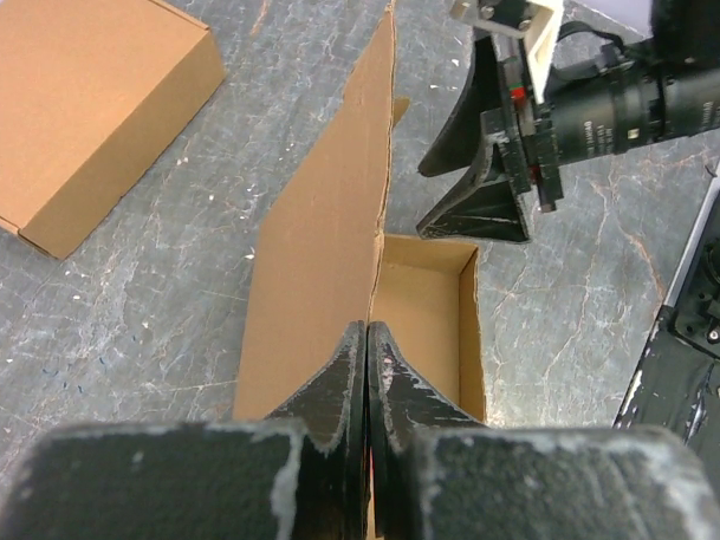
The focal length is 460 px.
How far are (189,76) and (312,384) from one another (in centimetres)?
45.1

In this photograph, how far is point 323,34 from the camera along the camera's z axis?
1.777 feet

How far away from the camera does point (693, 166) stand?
514 millimetres

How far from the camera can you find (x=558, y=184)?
0.902 ft

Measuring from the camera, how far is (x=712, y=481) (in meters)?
0.396

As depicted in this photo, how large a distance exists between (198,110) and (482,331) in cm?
37.1

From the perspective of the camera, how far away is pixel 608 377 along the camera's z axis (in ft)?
1.399

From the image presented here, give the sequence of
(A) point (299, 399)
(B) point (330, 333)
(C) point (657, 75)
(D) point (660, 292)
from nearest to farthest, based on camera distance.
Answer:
(A) point (299, 399) < (B) point (330, 333) < (C) point (657, 75) < (D) point (660, 292)

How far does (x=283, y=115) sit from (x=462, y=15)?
32.1 centimetres

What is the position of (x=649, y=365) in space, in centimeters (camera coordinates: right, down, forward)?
(27.8, 9.2, 43.2)

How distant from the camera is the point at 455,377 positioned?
40.9 centimetres

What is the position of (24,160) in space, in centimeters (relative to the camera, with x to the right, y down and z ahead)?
(-28.5, -9.3, 39.4)

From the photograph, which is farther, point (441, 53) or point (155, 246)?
point (441, 53)

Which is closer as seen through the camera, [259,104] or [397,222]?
[397,222]

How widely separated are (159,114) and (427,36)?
0.323 m

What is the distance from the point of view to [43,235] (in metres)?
0.396

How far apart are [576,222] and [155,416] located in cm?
44.6

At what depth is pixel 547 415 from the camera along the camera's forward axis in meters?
0.412

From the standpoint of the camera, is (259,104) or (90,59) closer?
(90,59)

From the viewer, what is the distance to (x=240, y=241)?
0.449 metres

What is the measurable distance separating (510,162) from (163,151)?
1.218ft

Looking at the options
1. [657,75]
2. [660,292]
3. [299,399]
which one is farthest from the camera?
[660,292]

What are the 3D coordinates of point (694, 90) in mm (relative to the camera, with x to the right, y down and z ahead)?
(170, -91, 228)
